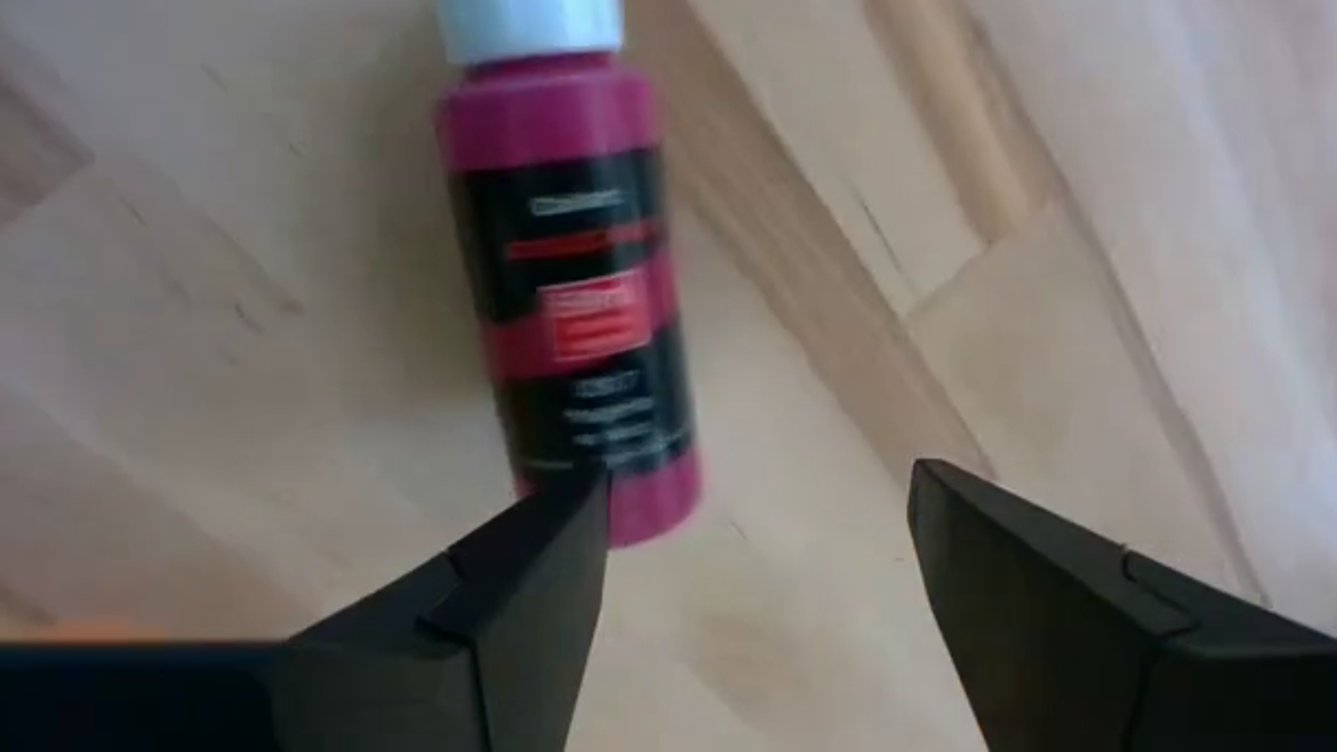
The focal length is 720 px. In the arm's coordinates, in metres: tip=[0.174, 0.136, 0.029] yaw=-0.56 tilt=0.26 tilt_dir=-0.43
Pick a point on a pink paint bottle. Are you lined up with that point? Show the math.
Pink paint bottle: pixel (568, 289)
Spot straight below the gripper: (695, 387)
Error right in the picture ~ -0.027 m
Error up in the picture ~ 0.030 m
Picture right, in the arm's axes = (cos(yaw), sin(yaw)) = (cos(-0.56), sin(-0.56)) = (0.847, -0.531)
Picture up, in the arm's axes = (-sin(yaw), cos(yaw)) = (0.531, 0.847)
Move = error right * picture right + error up * picture up = -0.027 * (0.847, -0.531) + 0.030 * (0.531, 0.847) = (-0.007, 0.040) m
Goal = tip + move = (0.174, 0.136) + (-0.007, 0.040) = (0.167, 0.176) m
Length of the move = sqrt((-0.007)**2 + 0.040**2) = 0.041 m
Lined up (within 0.02 m)? 0.041 >= 0.02, so no
